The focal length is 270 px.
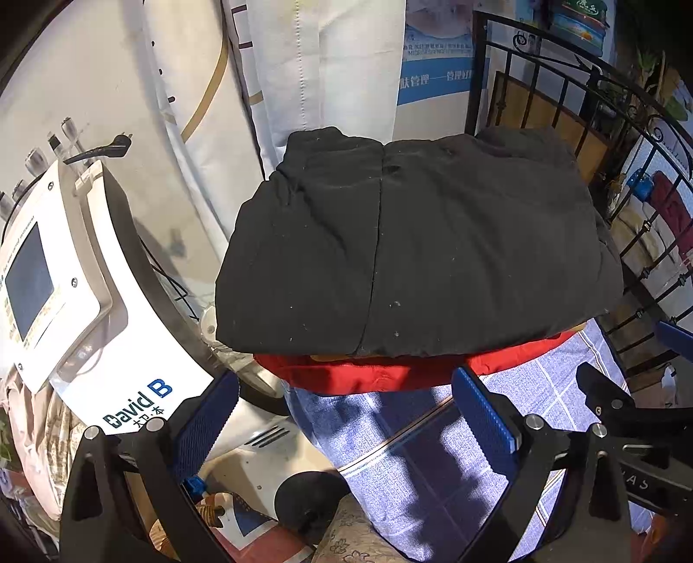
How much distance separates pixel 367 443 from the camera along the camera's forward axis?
412 millimetres

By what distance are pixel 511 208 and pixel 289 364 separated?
29.8 centimetres

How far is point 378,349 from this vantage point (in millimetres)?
188

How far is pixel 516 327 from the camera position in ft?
0.592

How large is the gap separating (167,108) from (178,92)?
6.6 cm

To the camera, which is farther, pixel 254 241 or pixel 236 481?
pixel 236 481

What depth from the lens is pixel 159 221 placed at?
0.613 m

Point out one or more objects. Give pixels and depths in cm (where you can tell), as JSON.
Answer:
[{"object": "screen", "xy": [30, 280]}, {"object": "white curtain", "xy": [303, 78], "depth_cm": 24.9}]

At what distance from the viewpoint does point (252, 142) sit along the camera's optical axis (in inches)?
14.06

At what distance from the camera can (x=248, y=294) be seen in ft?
0.566

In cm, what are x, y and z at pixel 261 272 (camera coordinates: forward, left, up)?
(17.9, 5.9, 1.3)

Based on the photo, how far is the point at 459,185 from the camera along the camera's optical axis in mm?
204

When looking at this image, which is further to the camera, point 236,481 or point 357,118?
point 236,481

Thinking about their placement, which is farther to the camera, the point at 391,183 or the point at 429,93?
the point at 429,93

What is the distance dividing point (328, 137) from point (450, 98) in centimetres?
88.8

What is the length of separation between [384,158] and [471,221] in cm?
12.4

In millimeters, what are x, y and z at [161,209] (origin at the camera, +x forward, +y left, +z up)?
(591, 519, 230)

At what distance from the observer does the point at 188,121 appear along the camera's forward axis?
258mm
